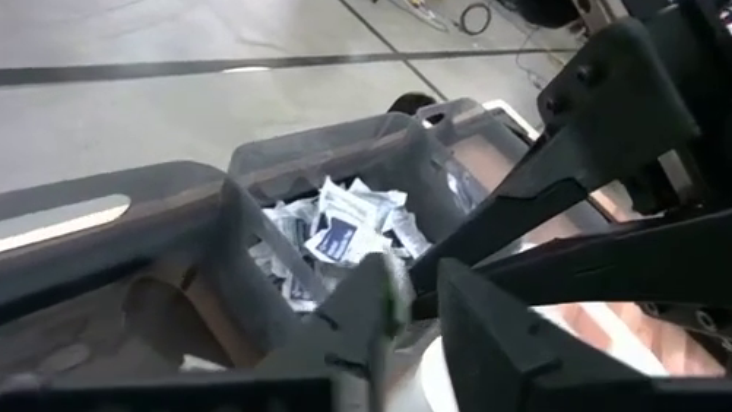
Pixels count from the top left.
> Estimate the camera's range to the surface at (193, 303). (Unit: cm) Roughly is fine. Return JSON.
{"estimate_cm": 27}
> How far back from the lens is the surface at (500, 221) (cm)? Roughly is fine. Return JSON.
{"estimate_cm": 12}
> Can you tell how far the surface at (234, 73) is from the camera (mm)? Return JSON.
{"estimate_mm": 1984}
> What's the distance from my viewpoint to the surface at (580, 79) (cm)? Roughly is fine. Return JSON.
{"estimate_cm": 12}
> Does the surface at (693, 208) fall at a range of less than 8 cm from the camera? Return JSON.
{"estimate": false}
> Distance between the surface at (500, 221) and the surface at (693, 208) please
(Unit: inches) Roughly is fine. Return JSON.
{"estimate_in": 2}
